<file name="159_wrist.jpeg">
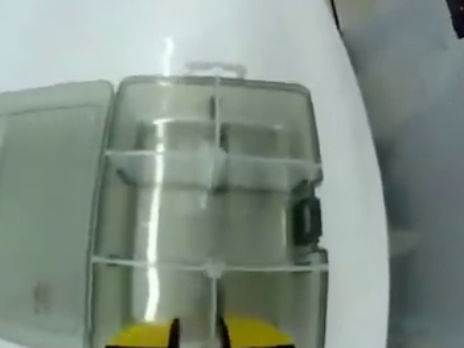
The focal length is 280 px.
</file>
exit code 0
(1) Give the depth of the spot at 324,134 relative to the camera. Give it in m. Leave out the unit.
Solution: 0.214
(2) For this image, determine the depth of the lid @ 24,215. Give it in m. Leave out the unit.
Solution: 0.150
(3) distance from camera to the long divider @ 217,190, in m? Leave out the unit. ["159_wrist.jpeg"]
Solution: 0.186
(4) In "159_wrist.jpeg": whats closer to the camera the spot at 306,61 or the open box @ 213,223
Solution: open box @ 213,223
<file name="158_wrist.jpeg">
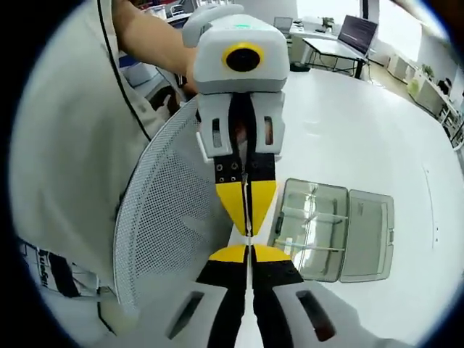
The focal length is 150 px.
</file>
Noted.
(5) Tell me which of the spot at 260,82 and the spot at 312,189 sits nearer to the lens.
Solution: spot at 260,82
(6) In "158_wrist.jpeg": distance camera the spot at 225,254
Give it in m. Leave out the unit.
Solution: 0.086
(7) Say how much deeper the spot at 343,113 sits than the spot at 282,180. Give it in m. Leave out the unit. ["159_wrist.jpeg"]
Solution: 0.058
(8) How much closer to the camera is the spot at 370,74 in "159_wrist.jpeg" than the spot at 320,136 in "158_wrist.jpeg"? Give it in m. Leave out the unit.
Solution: 0.090
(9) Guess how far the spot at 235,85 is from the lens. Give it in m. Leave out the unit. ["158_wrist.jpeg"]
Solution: 0.109
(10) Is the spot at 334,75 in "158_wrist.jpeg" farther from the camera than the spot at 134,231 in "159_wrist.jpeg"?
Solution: Yes.
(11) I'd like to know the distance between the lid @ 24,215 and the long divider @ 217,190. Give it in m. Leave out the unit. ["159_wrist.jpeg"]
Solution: 0.135
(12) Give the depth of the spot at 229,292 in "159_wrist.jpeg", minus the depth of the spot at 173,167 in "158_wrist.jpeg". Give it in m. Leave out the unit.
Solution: -0.079
